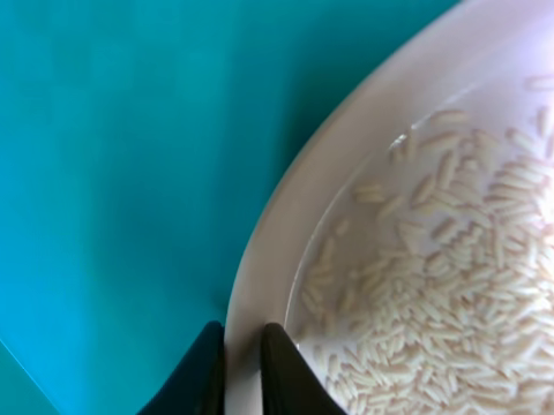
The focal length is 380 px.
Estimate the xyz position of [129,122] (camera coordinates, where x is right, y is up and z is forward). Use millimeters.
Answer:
(-39, 23, 97)

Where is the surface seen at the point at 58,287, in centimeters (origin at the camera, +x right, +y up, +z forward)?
(-7.2, -2.7, 11.7)

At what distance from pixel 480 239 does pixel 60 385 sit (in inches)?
5.53

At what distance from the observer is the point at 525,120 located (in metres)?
0.072

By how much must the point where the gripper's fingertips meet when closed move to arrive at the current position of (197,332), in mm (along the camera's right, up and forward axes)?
(-14, -2, 14)

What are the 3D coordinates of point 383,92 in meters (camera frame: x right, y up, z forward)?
(0.020, 0.022, 0.074)

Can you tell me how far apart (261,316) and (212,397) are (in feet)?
0.081

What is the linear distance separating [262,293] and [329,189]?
29mm

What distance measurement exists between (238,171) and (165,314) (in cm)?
5.1

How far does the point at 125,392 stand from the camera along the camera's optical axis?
122 mm

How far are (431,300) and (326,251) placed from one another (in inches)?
0.92

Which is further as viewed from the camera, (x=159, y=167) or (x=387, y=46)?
(x=159, y=167)

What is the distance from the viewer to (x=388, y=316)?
83mm

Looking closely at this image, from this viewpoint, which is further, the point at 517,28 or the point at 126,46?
the point at 126,46

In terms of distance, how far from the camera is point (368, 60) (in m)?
0.078

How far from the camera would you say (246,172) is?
0.301 feet

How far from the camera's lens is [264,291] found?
88 mm

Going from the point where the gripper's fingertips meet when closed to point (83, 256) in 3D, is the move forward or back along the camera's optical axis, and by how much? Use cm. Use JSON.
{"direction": "forward", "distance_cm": 1.8}

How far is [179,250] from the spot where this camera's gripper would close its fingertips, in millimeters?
30

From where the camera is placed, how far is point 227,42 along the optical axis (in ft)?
0.276

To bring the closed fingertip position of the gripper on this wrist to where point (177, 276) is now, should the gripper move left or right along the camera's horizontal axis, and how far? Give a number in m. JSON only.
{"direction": "left", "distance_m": 0.020}

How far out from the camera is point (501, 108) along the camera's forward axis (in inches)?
2.86

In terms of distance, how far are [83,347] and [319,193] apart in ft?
0.323

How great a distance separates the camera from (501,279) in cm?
7.7

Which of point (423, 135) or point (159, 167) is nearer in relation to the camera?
point (423, 135)
